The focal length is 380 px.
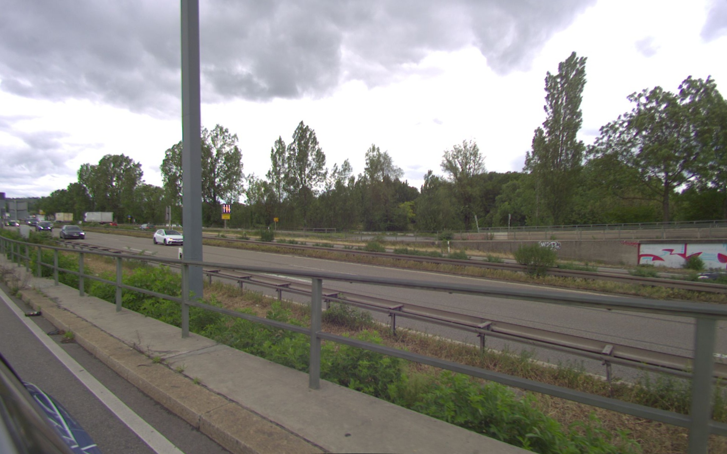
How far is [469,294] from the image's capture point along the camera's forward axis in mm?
14718

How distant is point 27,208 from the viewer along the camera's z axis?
3499cm

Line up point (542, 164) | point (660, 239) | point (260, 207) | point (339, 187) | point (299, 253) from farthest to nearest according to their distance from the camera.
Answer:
point (260, 207)
point (339, 187)
point (542, 164)
point (660, 239)
point (299, 253)

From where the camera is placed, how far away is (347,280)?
17.7 meters

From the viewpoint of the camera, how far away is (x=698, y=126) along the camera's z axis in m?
31.7

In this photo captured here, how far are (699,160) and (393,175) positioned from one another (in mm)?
34423

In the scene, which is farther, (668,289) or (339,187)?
(339,187)

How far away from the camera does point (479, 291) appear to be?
15.5m

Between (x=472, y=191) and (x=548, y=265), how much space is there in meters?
31.6

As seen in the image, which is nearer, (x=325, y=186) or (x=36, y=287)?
(x=36, y=287)

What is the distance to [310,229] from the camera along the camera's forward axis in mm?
75110

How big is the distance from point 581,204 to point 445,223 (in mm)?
19638

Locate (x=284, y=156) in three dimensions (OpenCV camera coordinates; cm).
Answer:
(-1411, -1290, 7239)

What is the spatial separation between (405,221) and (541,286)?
44974 mm

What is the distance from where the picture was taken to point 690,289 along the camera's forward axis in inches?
560

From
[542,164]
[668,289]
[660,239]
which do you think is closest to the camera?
[668,289]

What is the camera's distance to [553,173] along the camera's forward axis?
138 feet

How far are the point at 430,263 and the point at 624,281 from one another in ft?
29.2

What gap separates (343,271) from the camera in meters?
21.1

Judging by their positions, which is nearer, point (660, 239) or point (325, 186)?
point (660, 239)

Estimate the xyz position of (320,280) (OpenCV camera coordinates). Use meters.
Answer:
(-1.74, 2.49, 17.45)

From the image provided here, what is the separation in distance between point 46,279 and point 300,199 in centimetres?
5775

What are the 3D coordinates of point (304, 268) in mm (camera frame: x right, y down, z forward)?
(-3132, 2415, 22038)
